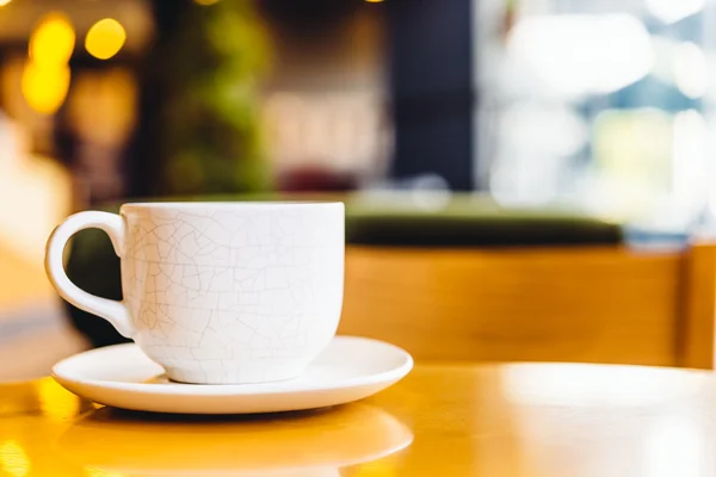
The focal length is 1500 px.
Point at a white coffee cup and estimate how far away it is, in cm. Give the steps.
Position in the image: (220, 284)
Edge pixels: (45, 267), (341, 296)
Size in the image = √((341 − 45)² + (296 − 267)²) = 297 px
True size ≈ 11.7 cm
Distance = focal length × true size ÷ size in the image = 1500 × 11.7 ÷ 297 = 59.1 cm
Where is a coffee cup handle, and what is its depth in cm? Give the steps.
Position in the image: (72, 289)
Edge pixels: (73, 215), (123, 335)
Size in the image = √((123 − 73)² + (335 − 215)²) = 130 px
True size ≈ 5.3 cm
Distance = focal length × true size ÷ size in the image = 1500 × 5.3 ÷ 130 = 61.2 cm
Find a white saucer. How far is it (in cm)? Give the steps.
Position in the image: (307, 390)
Edge pixels: (60, 383), (411, 369)
Size in the image = √((411 − 60)² + (383 − 369)²) = 351 px
True size ≈ 13.6 cm
Distance = focal length × true size ÷ size in the image = 1500 × 13.6 ÷ 351 = 58.1 cm
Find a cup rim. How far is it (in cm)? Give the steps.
Position in the image: (232, 205)
Edge pixels: (122, 205), (341, 203)
Size in the image = √((341 − 122)² + (205 − 203)²) = 219 px
True size ≈ 8.7 cm
Distance = focal length × true size ÷ size in the image = 1500 × 8.7 ÷ 219 = 59.6 cm
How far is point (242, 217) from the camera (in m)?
0.581
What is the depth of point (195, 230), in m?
0.581
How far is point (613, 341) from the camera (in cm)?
89.8
